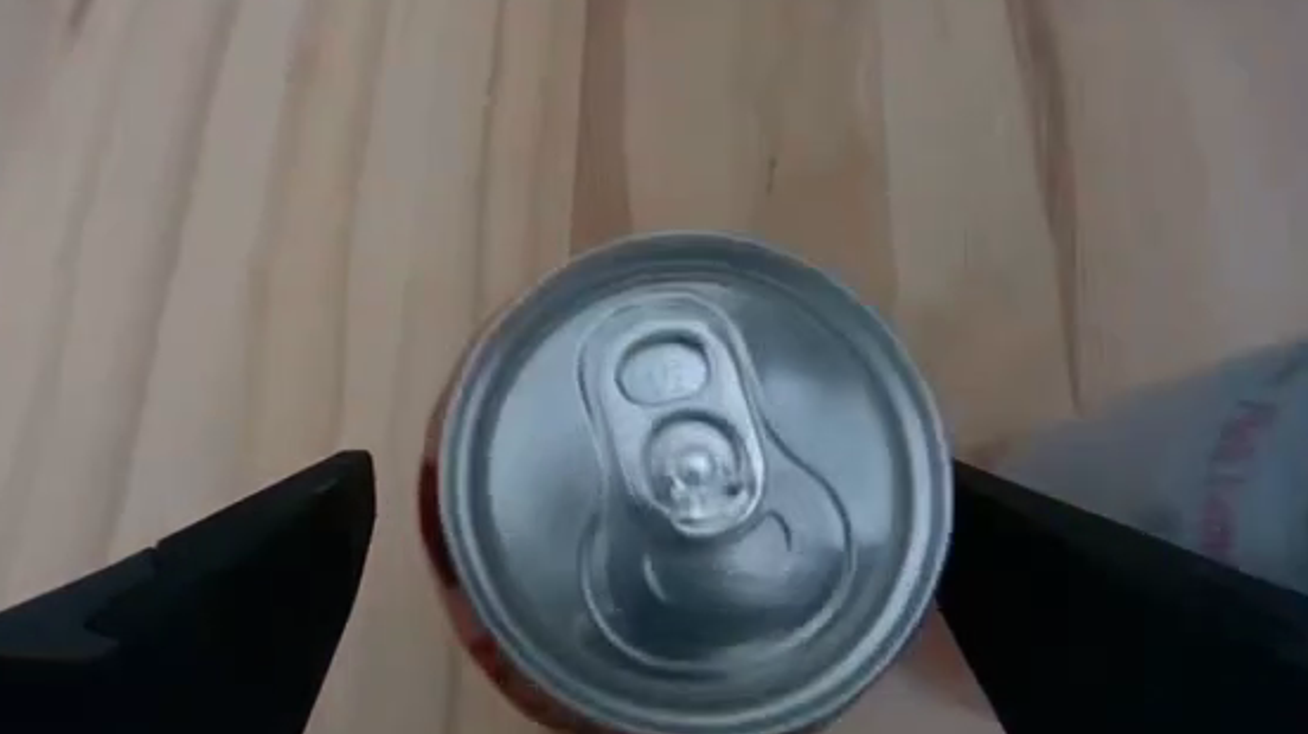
depth from camera for the grey can @ 683,484

8.3 cm.

Ignore everything else; how wide is the grey can @ 683,484?

5.9 cm.

